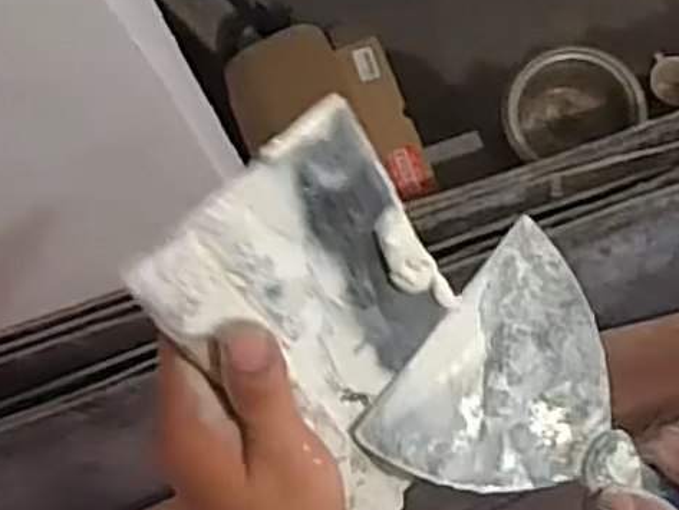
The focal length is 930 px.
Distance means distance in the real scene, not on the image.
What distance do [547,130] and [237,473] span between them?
4.355 ft

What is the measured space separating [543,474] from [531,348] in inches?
2.51

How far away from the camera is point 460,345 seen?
458 mm

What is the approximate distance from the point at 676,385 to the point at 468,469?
6.052ft

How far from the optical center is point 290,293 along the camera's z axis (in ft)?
1.31

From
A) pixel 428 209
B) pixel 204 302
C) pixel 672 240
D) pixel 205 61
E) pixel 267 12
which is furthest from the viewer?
pixel 267 12

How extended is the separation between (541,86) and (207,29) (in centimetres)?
59.3

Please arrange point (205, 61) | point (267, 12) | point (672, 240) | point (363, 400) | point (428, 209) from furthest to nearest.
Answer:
point (267, 12)
point (205, 61)
point (672, 240)
point (428, 209)
point (363, 400)

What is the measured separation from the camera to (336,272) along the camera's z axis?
408 mm

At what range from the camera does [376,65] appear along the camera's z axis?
1.51 metres

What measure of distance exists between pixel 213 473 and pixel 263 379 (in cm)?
4.7

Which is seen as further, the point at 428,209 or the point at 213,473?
the point at 428,209

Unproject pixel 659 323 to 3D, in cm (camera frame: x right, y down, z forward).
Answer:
(72.5, 15.5, 205.3)

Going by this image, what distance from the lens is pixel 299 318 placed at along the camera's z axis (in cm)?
40.5

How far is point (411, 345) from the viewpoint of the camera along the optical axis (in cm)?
44.5

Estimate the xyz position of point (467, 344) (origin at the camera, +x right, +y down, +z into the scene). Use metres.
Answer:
(0.063, 0.044, 0.459)

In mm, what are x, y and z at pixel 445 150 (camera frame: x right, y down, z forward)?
(192, -189, 1686)

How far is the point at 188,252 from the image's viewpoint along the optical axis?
1.201ft

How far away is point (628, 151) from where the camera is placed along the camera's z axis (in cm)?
133.7

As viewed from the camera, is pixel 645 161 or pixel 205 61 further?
pixel 205 61

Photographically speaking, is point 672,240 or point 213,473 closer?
point 213,473

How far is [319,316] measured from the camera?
40.9 centimetres

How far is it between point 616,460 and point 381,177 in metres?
0.19
